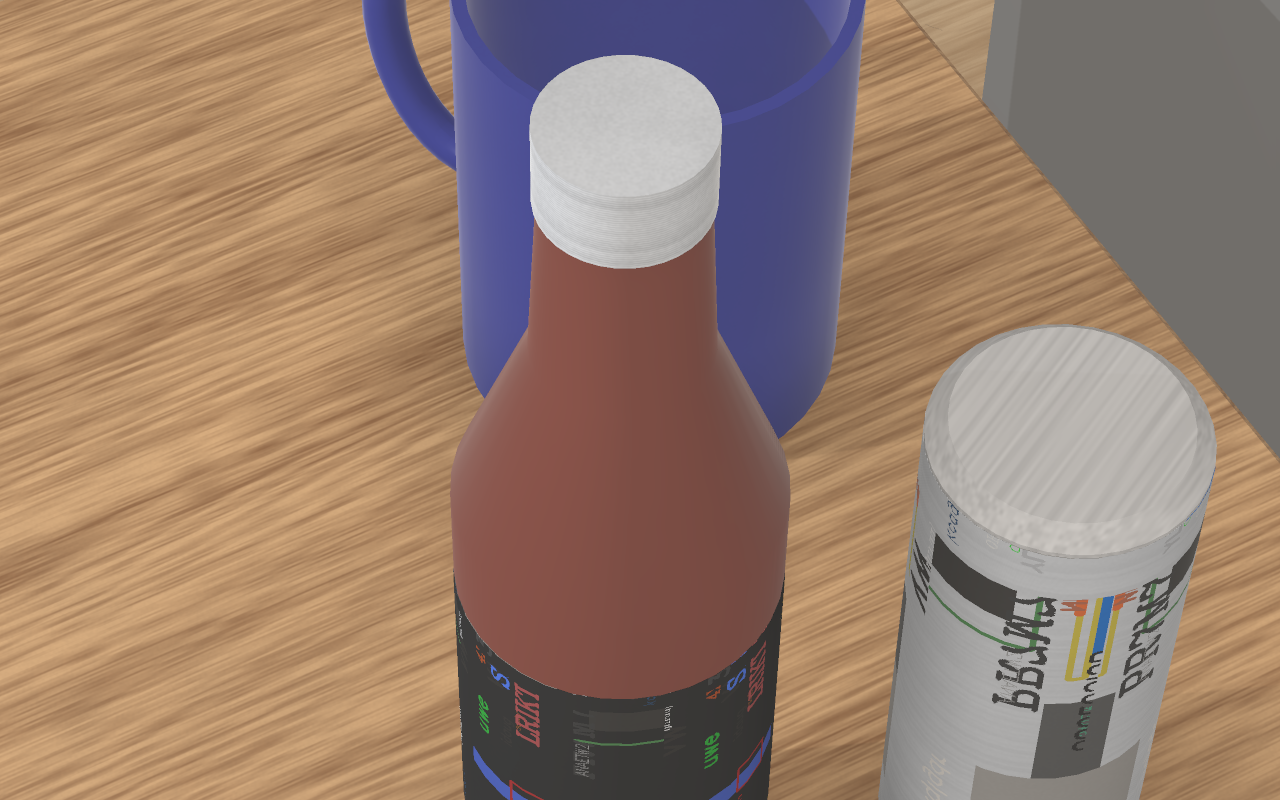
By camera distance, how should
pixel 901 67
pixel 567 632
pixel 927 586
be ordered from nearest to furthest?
1. pixel 567 632
2. pixel 927 586
3. pixel 901 67

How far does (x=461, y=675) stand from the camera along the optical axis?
662mm

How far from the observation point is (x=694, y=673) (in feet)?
2.061

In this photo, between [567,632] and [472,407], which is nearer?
[567,632]

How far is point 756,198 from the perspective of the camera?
29.03 inches

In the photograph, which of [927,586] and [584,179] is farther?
[927,586]

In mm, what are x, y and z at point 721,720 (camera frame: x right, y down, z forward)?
(15, 58, 646)

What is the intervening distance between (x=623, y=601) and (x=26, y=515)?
0.229 metres

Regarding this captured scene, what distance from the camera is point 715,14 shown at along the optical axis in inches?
31.59

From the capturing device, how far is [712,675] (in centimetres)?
63.2

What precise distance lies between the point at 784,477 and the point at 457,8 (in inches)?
6.15

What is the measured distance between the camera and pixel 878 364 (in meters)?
0.825

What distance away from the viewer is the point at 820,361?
0.808 metres

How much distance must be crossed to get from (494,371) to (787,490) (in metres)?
0.186

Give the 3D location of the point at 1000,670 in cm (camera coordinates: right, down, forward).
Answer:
(6.7, 5.0, 66.3)

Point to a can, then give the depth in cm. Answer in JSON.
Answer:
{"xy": [1045, 569], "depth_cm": 63.5}

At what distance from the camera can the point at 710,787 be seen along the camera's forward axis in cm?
66.2

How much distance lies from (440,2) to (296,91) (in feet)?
0.151
